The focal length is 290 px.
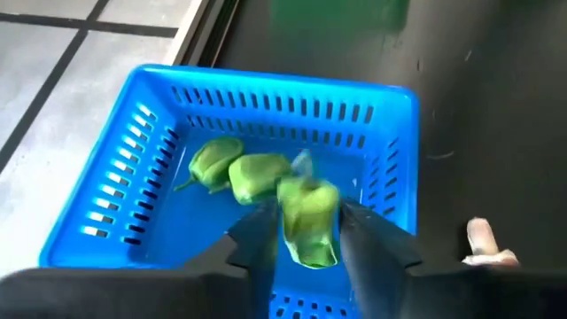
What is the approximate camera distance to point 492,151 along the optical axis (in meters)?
0.18

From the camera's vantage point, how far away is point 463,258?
0.16 m

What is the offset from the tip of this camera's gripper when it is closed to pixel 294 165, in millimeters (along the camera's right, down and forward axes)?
(-5, -17, 59)

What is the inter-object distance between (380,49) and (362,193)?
0.12m

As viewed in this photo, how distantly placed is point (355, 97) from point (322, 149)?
48 mm

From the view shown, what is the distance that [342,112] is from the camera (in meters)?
0.19

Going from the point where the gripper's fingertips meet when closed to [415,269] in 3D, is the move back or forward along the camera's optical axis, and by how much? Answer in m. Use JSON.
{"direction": "back", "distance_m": 0.051}

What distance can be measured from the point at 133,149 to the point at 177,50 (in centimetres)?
9.0

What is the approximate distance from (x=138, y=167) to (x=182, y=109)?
4.6 cm

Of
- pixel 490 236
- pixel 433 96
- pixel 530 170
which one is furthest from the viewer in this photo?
pixel 433 96

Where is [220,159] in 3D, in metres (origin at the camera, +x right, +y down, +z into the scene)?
(-0.038, -0.001, 0.165)

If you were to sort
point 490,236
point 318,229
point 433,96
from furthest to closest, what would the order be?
1. point 433,96
2. point 490,236
3. point 318,229

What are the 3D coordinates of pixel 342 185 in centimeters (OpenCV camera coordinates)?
(3.5, 1.4, 17.5)

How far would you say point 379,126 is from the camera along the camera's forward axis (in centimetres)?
15.4

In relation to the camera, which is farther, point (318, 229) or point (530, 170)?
point (530, 170)

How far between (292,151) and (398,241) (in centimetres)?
12.2

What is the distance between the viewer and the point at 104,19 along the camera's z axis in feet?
5.34

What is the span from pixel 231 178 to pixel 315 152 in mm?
57

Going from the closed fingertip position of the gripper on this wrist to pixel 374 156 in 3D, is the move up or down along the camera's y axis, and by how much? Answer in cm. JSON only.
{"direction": "up", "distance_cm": 2.2}

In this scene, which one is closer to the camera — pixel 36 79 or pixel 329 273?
pixel 329 273

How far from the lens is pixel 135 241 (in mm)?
163

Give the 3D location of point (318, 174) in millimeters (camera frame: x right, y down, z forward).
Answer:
(21, 8, 179)

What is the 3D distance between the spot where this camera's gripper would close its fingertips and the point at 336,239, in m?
0.01

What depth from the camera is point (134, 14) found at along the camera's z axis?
1618 millimetres

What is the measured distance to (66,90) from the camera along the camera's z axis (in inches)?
56.71

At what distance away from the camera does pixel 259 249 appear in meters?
0.07

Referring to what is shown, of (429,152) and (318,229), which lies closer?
(318,229)
